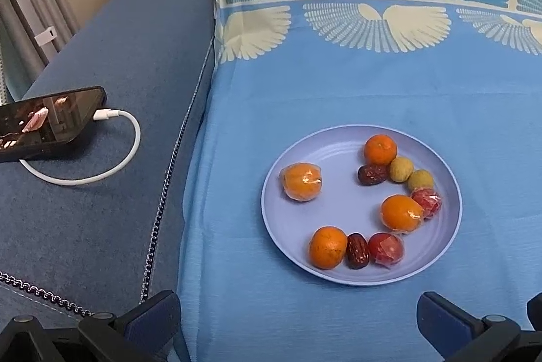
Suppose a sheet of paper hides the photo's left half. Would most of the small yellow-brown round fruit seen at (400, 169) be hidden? no
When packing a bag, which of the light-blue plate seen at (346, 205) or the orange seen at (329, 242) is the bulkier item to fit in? the light-blue plate
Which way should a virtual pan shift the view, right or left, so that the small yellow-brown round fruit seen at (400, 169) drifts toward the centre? right
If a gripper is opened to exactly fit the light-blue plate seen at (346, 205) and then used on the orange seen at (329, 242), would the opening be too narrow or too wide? too wide
